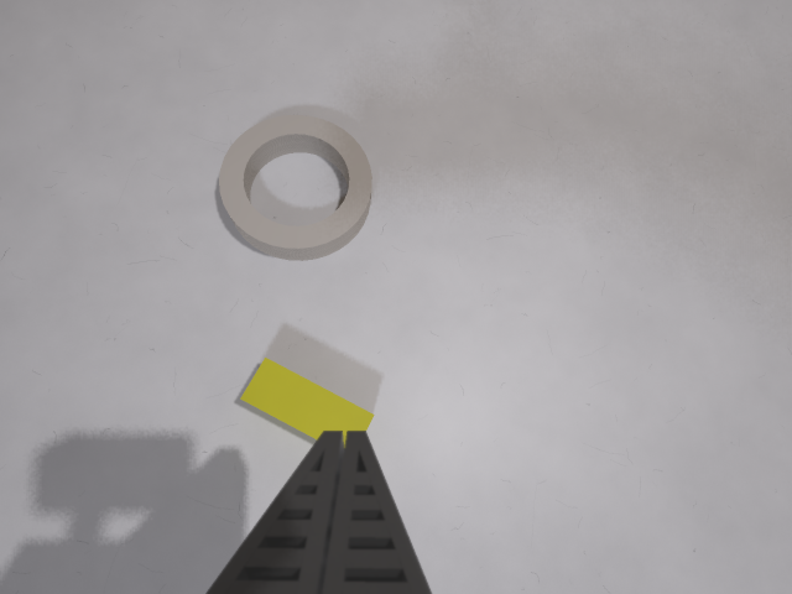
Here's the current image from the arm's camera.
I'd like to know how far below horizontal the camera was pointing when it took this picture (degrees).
73
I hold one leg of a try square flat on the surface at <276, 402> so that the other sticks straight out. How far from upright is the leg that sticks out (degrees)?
0
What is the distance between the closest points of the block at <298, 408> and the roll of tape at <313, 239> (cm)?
8
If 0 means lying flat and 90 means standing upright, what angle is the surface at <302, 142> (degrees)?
90
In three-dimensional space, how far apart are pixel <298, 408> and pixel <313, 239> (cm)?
12
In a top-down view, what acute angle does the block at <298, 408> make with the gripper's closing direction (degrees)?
26
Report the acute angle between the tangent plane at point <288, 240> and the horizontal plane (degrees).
1
